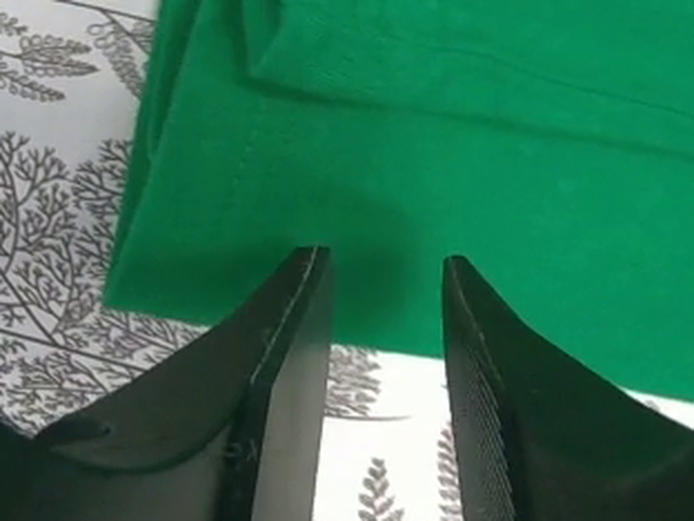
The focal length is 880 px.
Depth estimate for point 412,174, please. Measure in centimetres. Roughly 16.3 centimetres.
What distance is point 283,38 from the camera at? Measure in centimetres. Approximately 14.3 centimetres.
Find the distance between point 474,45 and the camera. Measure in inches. Maybe 5.8 inches.
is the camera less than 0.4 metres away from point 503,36 Yes.
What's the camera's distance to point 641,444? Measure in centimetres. Roughly 7.2 centimetres.
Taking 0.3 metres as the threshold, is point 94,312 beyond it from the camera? No.
